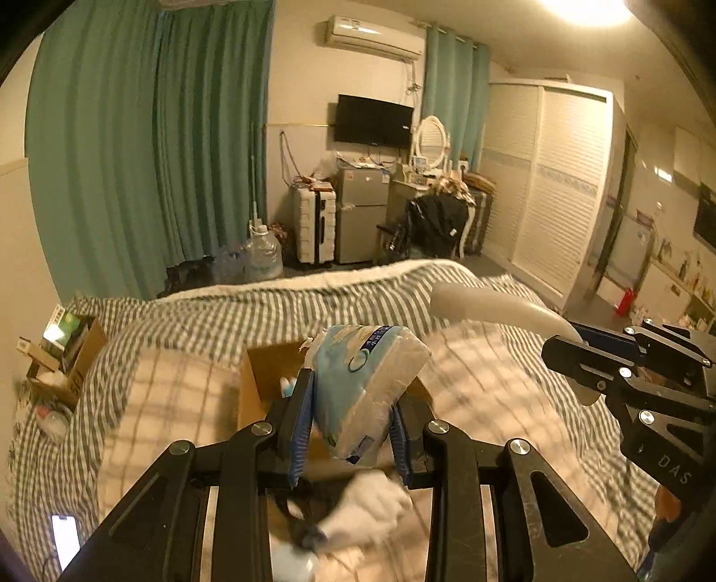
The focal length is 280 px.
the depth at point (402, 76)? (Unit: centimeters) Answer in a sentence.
Point (402, 76) lies at roughly 184.2 cm from the camera.
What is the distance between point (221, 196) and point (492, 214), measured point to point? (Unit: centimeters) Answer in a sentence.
Point (221, 196) and point (492, 214) sit about 264.7 cm from each other.
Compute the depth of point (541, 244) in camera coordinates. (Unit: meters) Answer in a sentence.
The distance between the lens and point (541, 244) is 2.075 m.
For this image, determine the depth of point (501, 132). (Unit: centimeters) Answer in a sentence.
Along the camera's viewing axis, point (501, 132) is 211.0 cm out.
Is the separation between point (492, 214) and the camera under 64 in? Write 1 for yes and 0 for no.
0
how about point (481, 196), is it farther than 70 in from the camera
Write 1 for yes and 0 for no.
1
